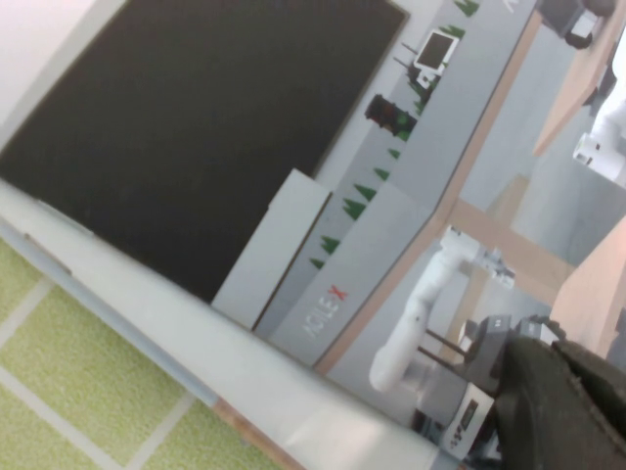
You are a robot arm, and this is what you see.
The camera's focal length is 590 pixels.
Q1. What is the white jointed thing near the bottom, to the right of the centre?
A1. It looks like a white robot arm.

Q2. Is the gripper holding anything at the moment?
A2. No, it doesn't appear to be holding or touching anything.

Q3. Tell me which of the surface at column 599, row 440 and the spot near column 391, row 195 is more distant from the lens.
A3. the spot near column 391, row 195

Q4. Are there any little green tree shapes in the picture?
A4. Yes, there are several.

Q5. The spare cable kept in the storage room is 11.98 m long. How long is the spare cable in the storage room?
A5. The spare cable is 11.98 m long.

